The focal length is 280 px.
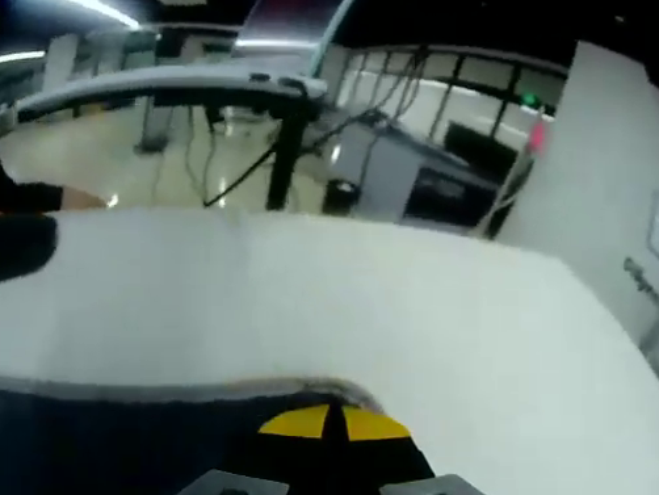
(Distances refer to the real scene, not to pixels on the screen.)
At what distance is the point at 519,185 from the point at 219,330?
2.823 meters

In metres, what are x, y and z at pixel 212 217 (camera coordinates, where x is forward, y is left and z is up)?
(0.235, 0.106, 0.029)

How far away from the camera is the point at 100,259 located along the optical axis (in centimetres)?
14.6

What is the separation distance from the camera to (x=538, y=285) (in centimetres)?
36.9

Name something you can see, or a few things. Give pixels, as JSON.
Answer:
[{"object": "towel", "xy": [85, 465]}]

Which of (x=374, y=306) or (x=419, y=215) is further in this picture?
(x=419, y=215)

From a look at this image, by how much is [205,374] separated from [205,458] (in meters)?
0.042

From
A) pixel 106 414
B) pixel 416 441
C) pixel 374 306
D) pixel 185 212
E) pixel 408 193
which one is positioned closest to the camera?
pixel 106 414

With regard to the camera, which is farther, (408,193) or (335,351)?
(408,193)

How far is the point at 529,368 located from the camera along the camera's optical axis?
0.184 metres

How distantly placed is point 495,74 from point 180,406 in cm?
405.0

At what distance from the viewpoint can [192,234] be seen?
0.670 feet

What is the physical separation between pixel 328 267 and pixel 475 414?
0.508 ft

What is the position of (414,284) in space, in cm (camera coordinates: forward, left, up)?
(23.9, -7.6, -3.2)

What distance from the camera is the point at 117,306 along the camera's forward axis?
0.123m

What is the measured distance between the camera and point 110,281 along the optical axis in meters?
0.136

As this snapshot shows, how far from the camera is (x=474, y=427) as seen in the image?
12.4 centimetres

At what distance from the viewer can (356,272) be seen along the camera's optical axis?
22.8 cm
